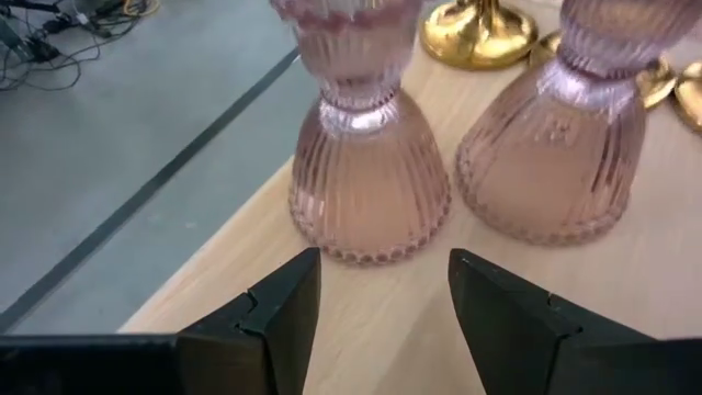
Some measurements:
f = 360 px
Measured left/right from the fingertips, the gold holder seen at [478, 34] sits 6 cm right.
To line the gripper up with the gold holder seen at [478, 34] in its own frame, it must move 8 cm up.
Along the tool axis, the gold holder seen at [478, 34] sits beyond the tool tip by 12 cm.
